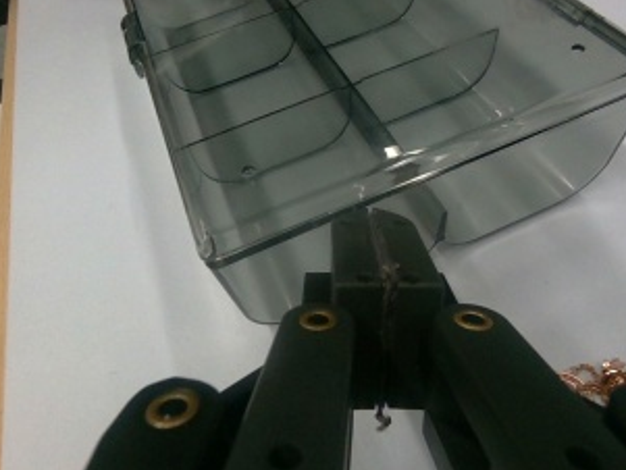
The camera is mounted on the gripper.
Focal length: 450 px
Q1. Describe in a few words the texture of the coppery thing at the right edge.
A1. Bumpy, like small links

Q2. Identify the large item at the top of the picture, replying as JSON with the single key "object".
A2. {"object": "clear plastic compartment box"}

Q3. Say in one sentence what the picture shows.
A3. A dark gripper with brass-coloured rings at its joints reaches toward a see-through grey plastic box with dividers on a white surface, with something copper-coloured at the right edge.

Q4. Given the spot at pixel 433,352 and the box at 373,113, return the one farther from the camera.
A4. box at 373,113

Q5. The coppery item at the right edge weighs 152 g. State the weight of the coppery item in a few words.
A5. 152 g

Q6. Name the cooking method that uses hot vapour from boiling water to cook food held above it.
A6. Steaming

